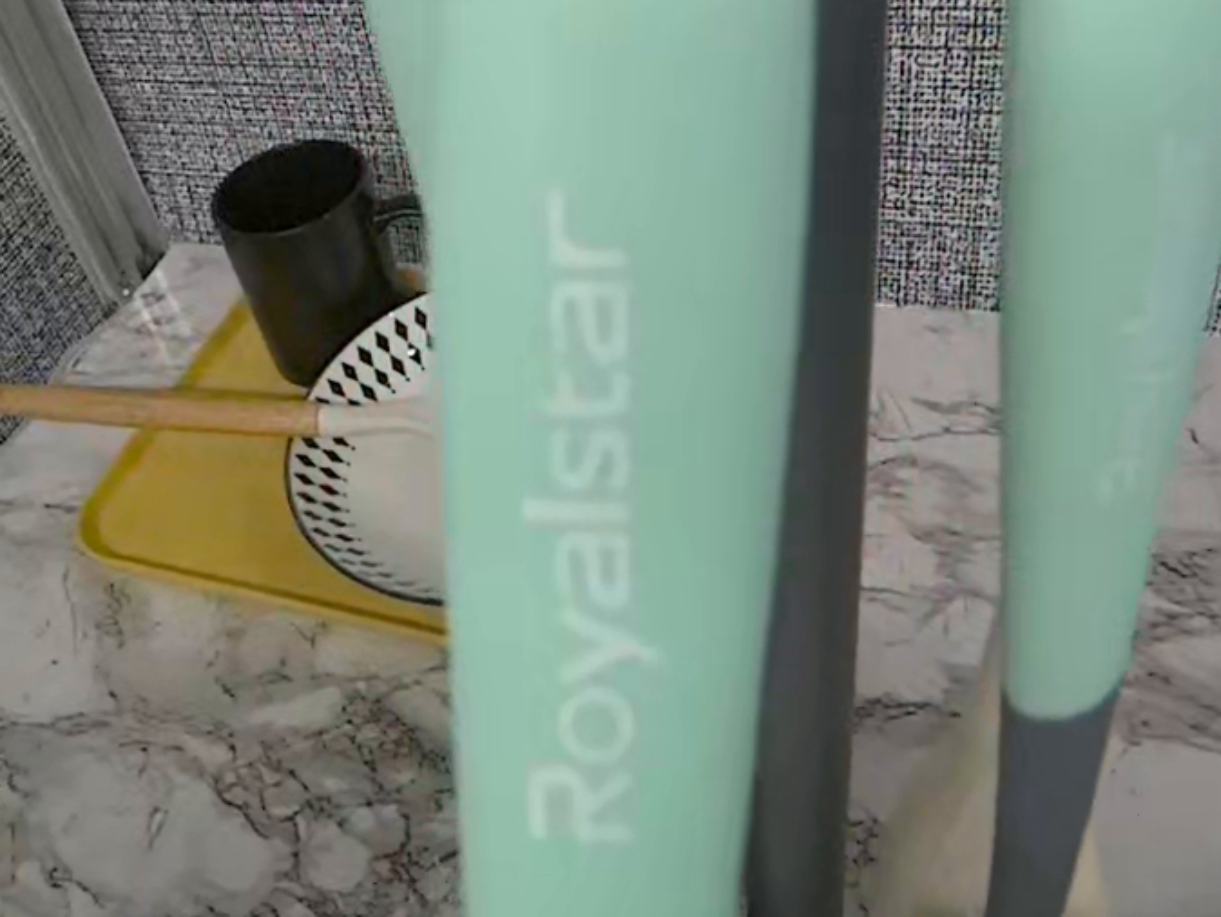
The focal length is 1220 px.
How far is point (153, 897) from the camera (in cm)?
48.8
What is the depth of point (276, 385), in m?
0.682
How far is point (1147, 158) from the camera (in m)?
0.089
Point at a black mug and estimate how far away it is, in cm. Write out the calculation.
Pixel: (296, 207)
Endpoints: (242, 165), (376, 317)
Size in the image = sqrt((376 - 242)^2 + (317 - 165)^2) = 203 px
Real size ≈ 10.7 cm
Distance = focal length * real size / size in the image = 1220 * 10.7 / 203 = 64.3 cm
